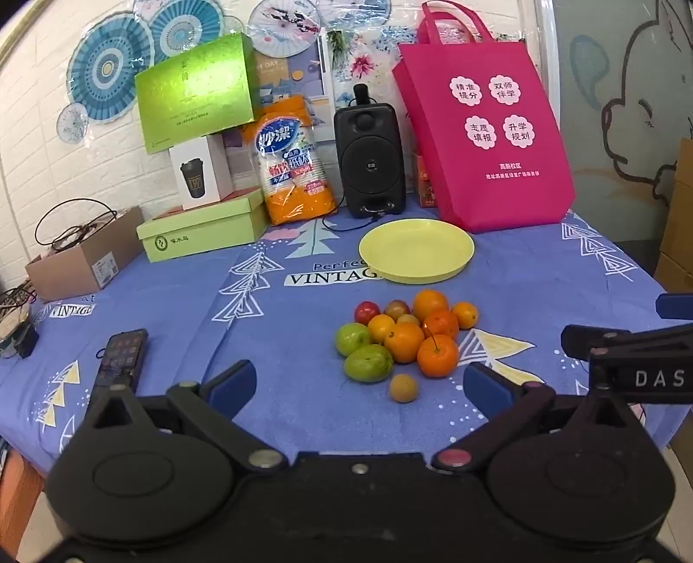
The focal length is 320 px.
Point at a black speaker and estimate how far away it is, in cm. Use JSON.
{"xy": [367, 131], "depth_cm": 57.9}
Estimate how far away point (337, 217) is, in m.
0.689
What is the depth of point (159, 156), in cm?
67.1
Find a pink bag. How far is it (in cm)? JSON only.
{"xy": [492, 149], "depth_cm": 54.4}
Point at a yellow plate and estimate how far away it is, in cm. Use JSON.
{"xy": [407, 251], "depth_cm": 53.3}
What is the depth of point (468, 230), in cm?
54.6
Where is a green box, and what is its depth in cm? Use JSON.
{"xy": [203, 90], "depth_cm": 53.0}
